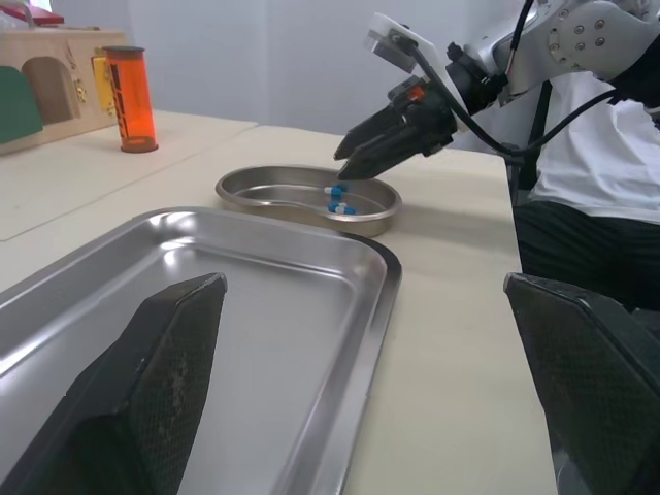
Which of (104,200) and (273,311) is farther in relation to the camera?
(104,200)

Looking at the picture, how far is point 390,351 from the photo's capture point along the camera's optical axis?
0.777ft

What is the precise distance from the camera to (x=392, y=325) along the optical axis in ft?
0.84

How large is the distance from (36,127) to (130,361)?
0.59 metres

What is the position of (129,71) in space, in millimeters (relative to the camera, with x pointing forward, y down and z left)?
(483, -212, 244)

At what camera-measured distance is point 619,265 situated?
83.7 cm

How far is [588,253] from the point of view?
855mm

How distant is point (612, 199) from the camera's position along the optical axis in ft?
2.81

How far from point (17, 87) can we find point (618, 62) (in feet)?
2.01

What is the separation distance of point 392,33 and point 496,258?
0.20 m

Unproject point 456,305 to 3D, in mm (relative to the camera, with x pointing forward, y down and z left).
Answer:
(279, 40, -85)

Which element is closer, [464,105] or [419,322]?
[419,322]

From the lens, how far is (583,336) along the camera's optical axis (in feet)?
0.23

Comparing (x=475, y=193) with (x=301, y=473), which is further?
(x=475, y=193)

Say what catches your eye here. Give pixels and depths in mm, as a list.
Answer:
- person [598,133]: 863 mm

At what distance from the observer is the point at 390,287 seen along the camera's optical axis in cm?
25.0

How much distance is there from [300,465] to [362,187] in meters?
0.30

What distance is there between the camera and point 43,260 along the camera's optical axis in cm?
29.7
